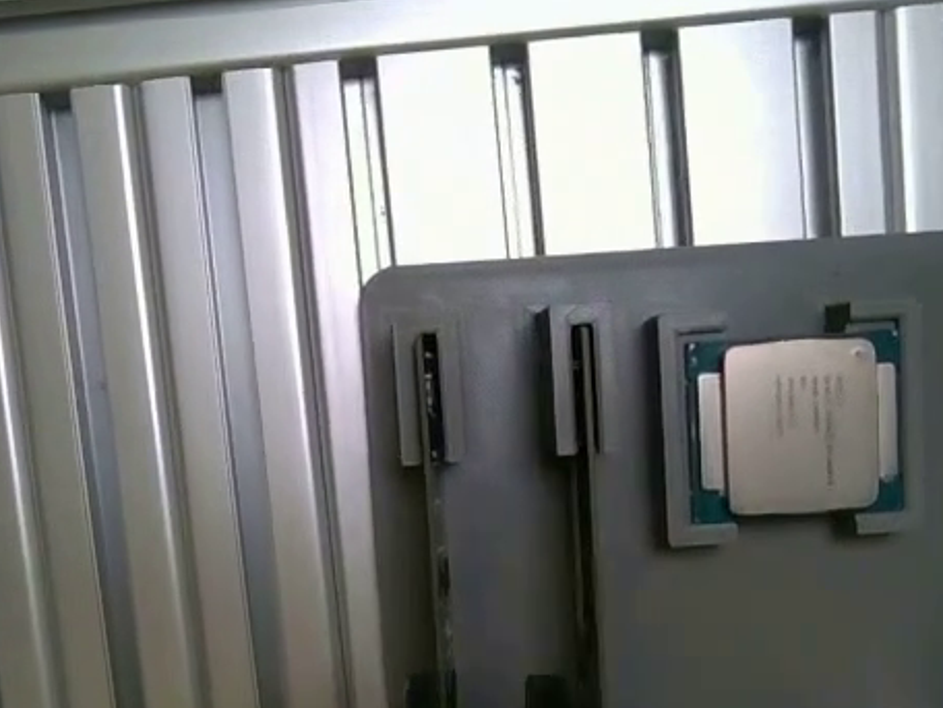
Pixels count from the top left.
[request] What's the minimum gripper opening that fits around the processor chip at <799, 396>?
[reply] 4 cm wide.
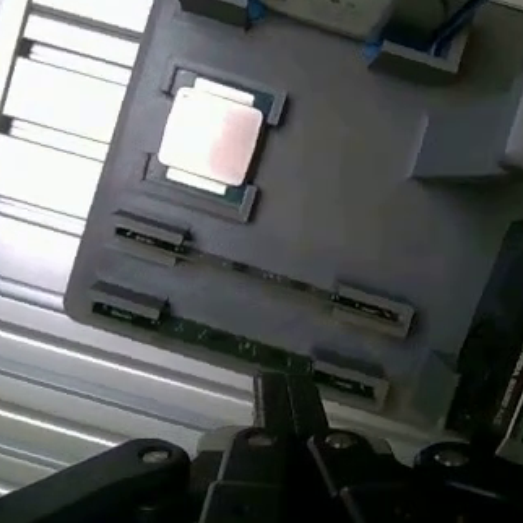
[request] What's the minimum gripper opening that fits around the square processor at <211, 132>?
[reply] 4 cm wide.
